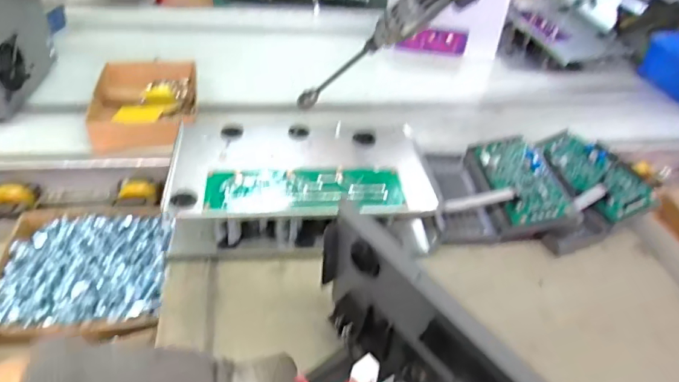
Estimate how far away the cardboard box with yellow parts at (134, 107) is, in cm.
67.6
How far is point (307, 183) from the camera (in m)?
0.493
